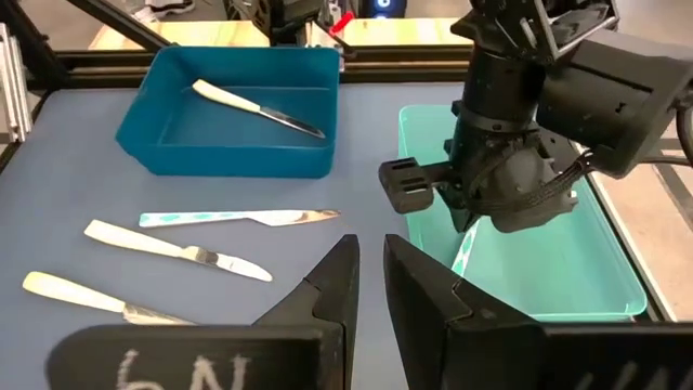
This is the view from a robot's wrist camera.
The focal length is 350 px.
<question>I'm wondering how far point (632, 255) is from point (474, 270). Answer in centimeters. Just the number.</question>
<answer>17.0</answer>
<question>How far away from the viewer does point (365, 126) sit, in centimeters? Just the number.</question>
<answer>50.1</answer>
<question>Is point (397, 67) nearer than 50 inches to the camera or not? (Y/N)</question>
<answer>Y</answer>
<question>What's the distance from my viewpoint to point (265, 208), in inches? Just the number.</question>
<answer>16.6</answer>
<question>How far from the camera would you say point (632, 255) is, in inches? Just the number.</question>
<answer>14.6</answer>
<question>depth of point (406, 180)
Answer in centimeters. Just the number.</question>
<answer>30.4</answer>
